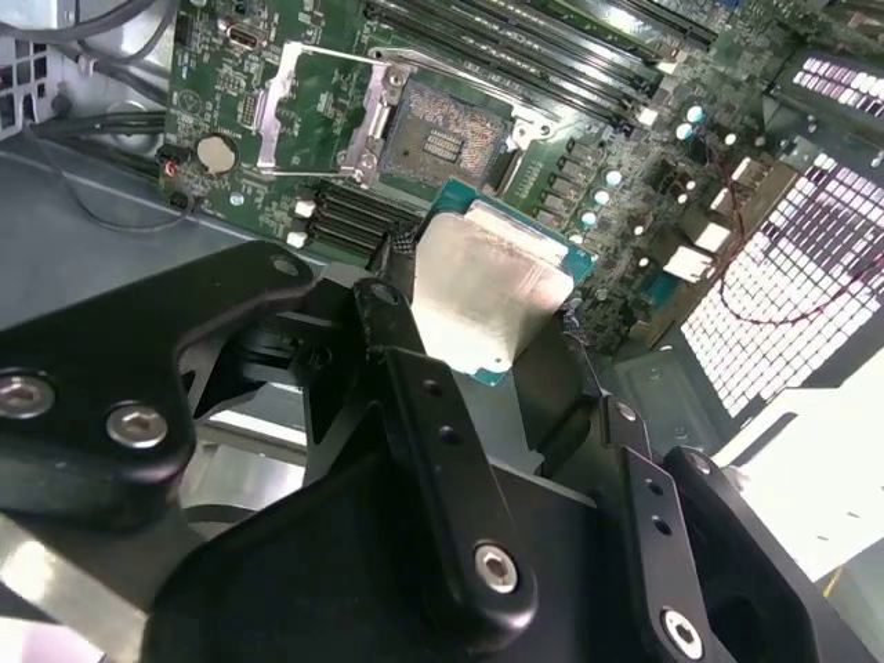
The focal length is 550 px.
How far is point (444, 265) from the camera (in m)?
0.14
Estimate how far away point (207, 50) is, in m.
0.27
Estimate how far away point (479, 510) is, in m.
0.07
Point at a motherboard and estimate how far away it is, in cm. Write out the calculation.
Location: (605, 118)
Edge pixels: (163, 176), (764, 176)
Size in the image = 764 - 163 = 601 px
Physical size ~ 32.7 cm
Distance from the camera = focal length * physical size / size in the image = 550 * 32.7 / 601 = 29.9 cm
